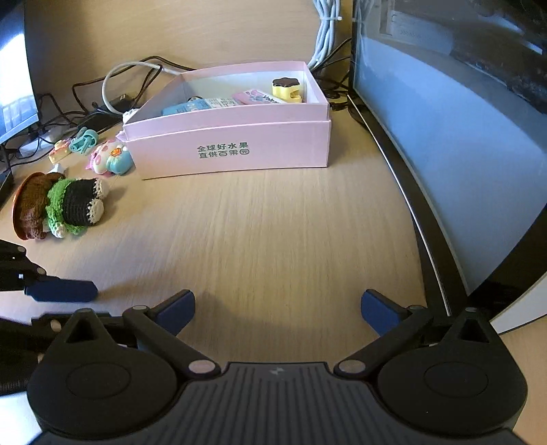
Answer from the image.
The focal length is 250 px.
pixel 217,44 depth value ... 14 inches
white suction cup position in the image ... not visible
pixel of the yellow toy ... 286,89
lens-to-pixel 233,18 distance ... 13 inches
